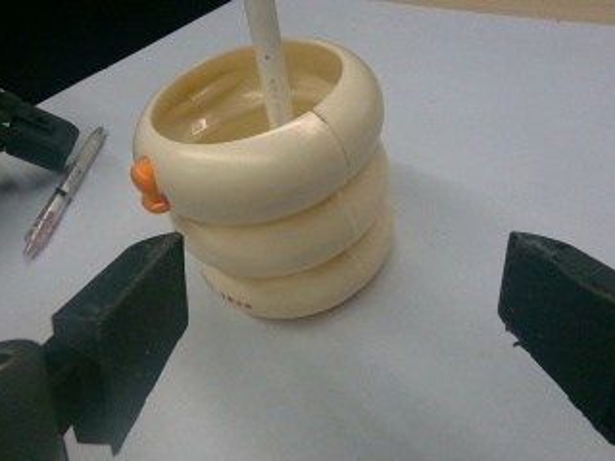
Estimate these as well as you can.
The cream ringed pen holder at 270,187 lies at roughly 13.5 centimetres from the camera.
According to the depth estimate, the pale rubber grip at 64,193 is 30.7 centimetres from the camera.
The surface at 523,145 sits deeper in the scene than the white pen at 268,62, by 7.0 centimetres.
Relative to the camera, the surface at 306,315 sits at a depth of 18.8 centimetres.
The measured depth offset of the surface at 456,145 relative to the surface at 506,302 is 16.7 centimetres.
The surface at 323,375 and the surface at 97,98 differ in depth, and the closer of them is the surface at 323,375.
